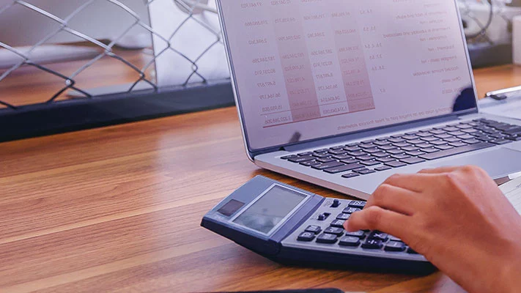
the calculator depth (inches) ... 30
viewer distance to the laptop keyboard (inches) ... 39
